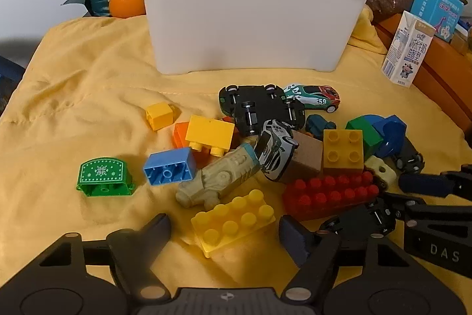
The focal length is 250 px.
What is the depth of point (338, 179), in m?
0.156
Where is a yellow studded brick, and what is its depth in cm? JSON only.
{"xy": [233, 223], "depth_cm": 13.5}
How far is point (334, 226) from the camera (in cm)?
14.3
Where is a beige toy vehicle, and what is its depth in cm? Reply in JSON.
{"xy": [222, 176], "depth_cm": 15.8}
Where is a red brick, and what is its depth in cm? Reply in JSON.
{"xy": [327, 194], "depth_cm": 15.2}
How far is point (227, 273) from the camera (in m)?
0.133
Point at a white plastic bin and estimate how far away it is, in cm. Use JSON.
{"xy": [248, 12], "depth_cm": 20.8}
